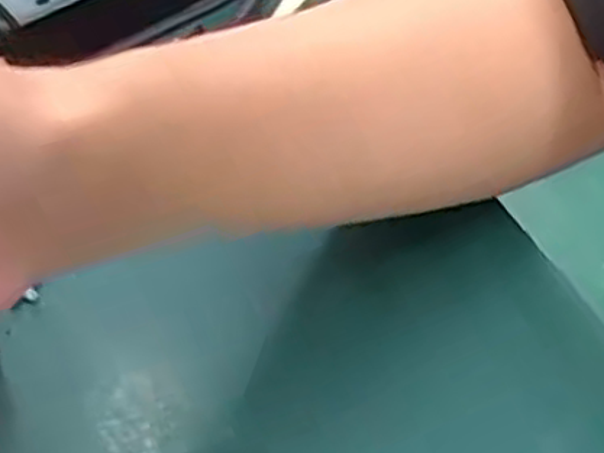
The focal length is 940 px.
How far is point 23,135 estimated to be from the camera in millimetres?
201

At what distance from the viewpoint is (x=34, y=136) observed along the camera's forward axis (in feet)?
0.670

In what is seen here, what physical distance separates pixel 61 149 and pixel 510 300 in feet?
0.652

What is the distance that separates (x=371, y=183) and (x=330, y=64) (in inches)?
1.70

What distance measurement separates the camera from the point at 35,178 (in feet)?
0.672

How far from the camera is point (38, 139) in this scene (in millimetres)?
205

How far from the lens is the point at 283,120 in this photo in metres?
0.277

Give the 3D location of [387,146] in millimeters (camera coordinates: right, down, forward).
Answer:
(28, -26, 307)

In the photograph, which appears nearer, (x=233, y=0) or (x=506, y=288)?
(x=506, y=288)

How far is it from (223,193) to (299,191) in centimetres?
2.8

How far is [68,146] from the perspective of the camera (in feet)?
0.694

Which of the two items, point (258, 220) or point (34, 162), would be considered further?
point (258, 220)

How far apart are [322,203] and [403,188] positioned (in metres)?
0.035

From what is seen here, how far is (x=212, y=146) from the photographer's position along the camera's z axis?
0.261m

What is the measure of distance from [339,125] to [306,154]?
0.050ft

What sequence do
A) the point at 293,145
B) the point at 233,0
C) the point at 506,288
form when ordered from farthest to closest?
the point at 233,0 > the point at 506,288 > the point at 293,145

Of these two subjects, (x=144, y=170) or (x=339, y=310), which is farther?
(x=339, y=310)

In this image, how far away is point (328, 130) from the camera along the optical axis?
11.43 inches

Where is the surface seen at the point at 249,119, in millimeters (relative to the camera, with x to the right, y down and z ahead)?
(-15, -31, 269)

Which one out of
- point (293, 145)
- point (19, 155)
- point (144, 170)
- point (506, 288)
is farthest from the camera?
point (506, 288)

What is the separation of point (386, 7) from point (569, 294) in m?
0.125

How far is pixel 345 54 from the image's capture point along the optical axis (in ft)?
0.959

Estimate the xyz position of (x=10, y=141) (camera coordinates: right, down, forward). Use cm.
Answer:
(-6.1, -1.8, 19.7)
